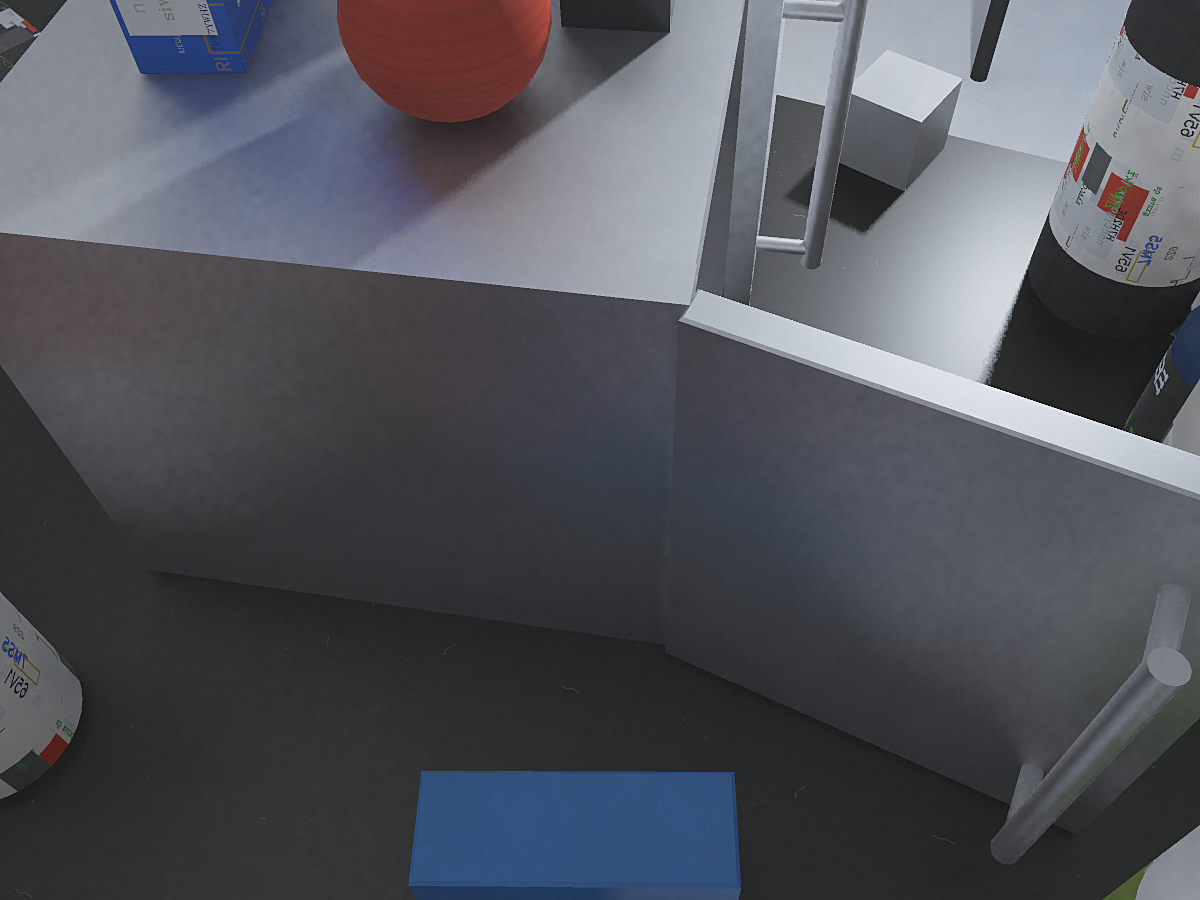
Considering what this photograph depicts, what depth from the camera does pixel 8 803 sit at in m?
0.463

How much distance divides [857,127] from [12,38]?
18.16 inches

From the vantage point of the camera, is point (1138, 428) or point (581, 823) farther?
point (1138, 428)

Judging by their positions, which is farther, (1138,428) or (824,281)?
(824,281)

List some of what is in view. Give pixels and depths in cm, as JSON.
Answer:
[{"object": "block", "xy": [576, 836], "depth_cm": 38.8}]

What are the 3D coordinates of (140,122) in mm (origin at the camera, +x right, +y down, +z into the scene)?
(-158, -113, 378)

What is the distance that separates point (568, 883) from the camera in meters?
0.379

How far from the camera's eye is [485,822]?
0.392 m

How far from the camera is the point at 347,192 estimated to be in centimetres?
35.3

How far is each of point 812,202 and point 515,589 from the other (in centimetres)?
24.9

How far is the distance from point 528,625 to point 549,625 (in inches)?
0.41

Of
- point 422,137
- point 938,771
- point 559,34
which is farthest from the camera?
point 938,771

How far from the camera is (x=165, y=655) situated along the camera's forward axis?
50.2 cm

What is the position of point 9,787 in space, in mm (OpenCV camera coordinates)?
(-245, 140, 455)

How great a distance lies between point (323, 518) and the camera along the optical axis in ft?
1.503

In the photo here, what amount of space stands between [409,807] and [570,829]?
9.7cm

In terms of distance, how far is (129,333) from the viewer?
377mm

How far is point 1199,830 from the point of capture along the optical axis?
305mm
